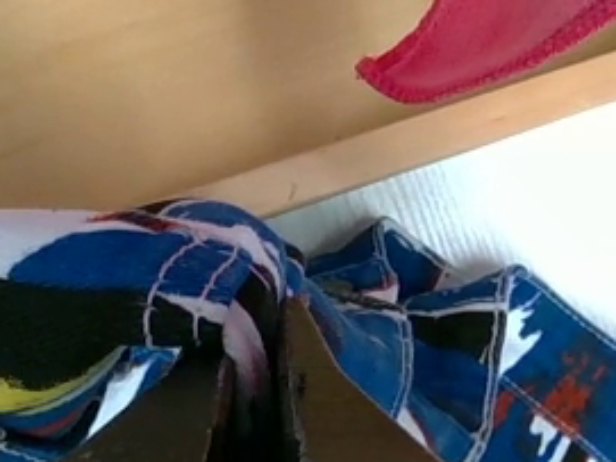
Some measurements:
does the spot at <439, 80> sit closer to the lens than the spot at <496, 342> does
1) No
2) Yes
2) Yes
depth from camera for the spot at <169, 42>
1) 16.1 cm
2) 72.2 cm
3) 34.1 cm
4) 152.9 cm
3) 34.1 cm
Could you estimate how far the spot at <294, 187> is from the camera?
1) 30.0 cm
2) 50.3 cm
1) 30.0 cm
